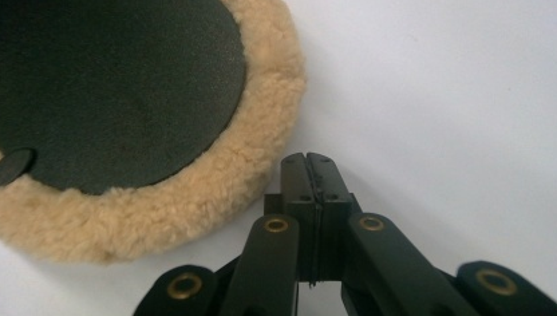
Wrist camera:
Tell me the distance from the viewpoint to the spot at pixel 394,138.
Answer:
Around 13.2 cm.
Tell me the distance from the viewpoint to the spot at pixel 312,18.
Answer:
Around 14.7 cm.
Tell me the distance from the viewpoint to the spot at pixel 44,47.
Answer:
Around 12.8 cm.
Tell me the distance from the viewpoint to the spot at pixel 154,239.
Answer:
Around 9.3 cm.
Tell me the distance from the viewpoint to the spot at pixel 426,143.
Answer:
Around 13.2 cm.
Tell me the distance from the viewpoint to the spot at pixel 441,145.
Answer:
Around 13.2 cm.
What depth does the camera see the spot at pixel 502,253 at?
Answer:
Around 12.1 cm.
